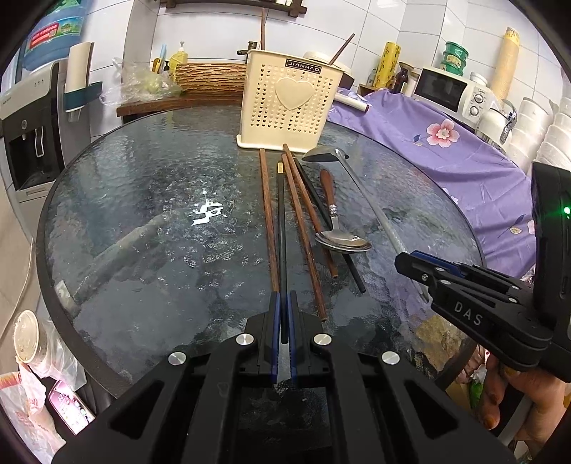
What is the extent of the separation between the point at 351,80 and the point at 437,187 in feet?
2.898

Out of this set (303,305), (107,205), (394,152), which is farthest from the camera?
(394,152)

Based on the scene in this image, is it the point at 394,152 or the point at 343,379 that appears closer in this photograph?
the point at 343,379

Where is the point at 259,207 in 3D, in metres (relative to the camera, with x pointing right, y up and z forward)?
(-0.025, 0.032, 0.213)

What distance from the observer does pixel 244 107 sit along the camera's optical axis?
27.5cm

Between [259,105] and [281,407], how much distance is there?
338 mm

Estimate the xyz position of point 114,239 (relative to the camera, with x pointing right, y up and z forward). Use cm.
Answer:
(-14.4, 0.1, 14.4)

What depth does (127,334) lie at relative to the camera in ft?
0.323

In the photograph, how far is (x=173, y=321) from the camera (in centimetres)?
11.4

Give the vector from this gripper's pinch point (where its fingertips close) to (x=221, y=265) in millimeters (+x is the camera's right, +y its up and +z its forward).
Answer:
(-46, 17, 23)

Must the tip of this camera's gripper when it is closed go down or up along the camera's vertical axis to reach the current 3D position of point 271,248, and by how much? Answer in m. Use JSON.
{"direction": "up", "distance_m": 0.028}

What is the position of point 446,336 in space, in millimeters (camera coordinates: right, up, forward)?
(142, -85, 140)

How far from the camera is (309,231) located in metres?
0.198

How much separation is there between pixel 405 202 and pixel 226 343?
0.331 m

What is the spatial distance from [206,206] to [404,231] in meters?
0.230

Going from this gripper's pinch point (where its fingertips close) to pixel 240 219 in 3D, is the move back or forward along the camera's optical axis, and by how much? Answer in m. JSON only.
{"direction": "forward", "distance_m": 0.064}

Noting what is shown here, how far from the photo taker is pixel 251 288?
0.145 m

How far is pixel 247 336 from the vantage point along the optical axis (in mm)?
78

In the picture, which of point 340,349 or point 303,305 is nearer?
point 340,349

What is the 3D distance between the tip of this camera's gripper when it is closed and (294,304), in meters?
0.026

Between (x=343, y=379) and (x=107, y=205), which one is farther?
(x=107, y=205)

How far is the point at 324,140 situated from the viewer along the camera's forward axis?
1.483 feet

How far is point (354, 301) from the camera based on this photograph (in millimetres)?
153

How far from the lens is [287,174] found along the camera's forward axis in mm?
263

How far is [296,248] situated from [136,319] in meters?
0.133

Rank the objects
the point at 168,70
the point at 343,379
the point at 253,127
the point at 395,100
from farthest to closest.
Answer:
the point at 395,100
the point at 168,70
the point at 253,127
the point at 343,379

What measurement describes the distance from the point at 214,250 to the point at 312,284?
0.256 feet
